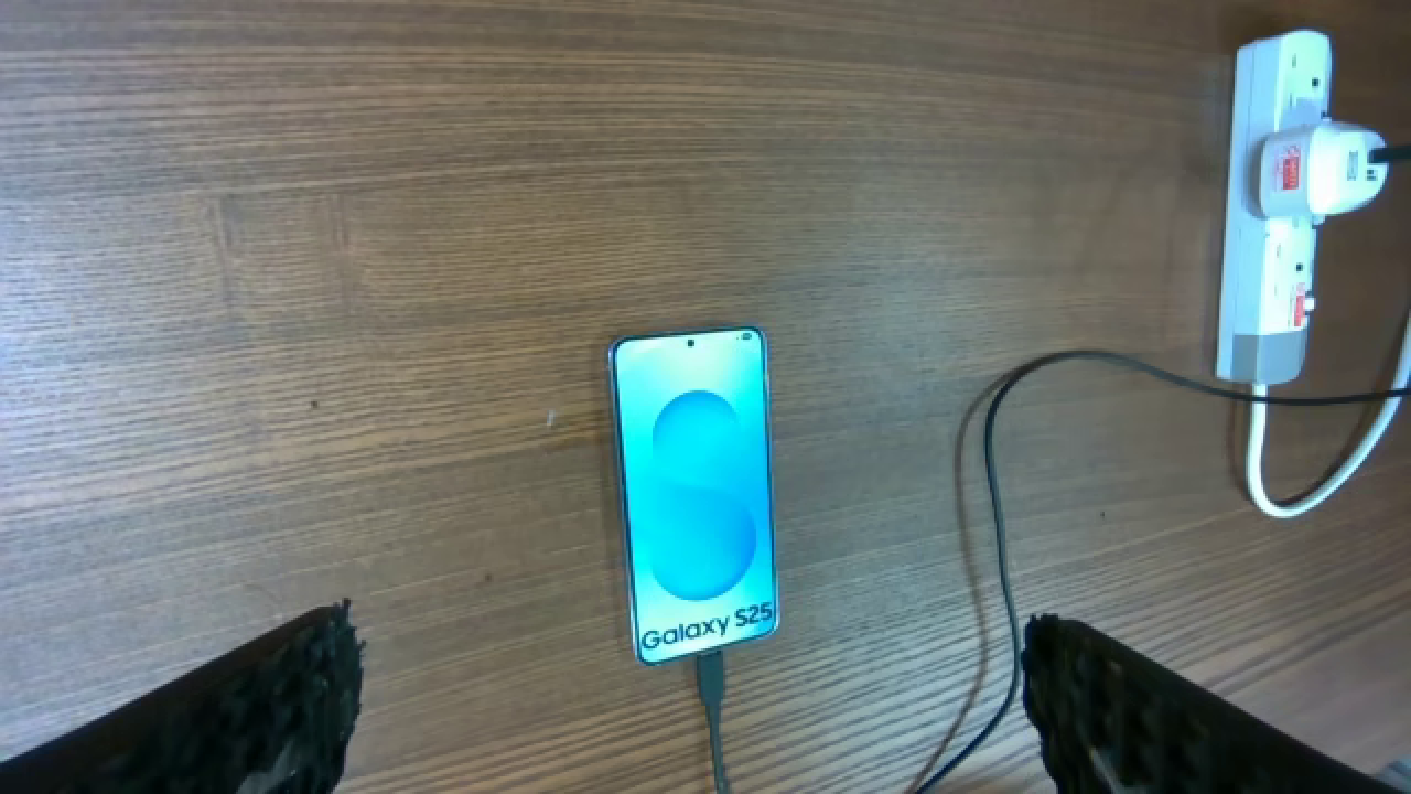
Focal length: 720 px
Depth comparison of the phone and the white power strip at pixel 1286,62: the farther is the white power strip.
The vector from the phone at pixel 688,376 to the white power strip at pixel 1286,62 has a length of 16.0 inches.
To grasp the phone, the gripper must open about 2.7 inches.
